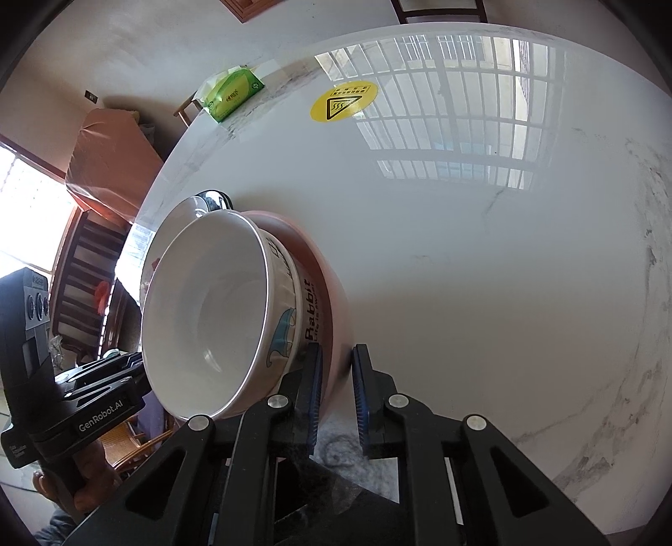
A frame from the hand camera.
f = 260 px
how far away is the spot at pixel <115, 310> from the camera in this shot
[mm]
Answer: Approximately 1708 millimeters.
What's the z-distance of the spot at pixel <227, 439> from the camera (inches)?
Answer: It's 2.5 inches away.
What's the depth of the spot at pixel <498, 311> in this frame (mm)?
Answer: It's about 144 millimeters away.
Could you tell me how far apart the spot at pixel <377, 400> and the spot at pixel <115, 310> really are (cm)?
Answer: The distance is about 259.0 centimeters.
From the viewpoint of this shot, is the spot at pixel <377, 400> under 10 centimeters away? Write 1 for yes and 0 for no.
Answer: 1
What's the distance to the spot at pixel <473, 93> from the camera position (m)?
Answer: Close to 0.196 meters.
